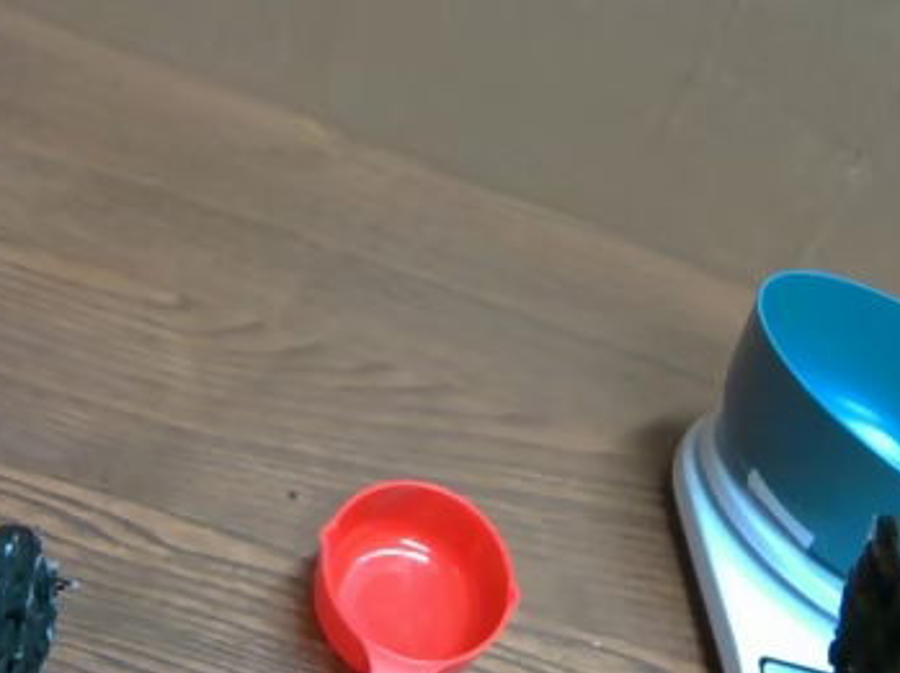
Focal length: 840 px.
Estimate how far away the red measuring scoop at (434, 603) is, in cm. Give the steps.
Real size ≈ 6.5 cm
Edge pixels: (322, 631), (517, 583)
Apparent size = √((517 − 322)² + (631 − 583)²) = 201 px
Distance = focal length × real size ÷ apparent size = 840 × 6.5 ÷ 201 = 27.2 cm
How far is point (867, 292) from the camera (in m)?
0.416
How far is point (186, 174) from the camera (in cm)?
47.6
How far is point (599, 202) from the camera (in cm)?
63.2
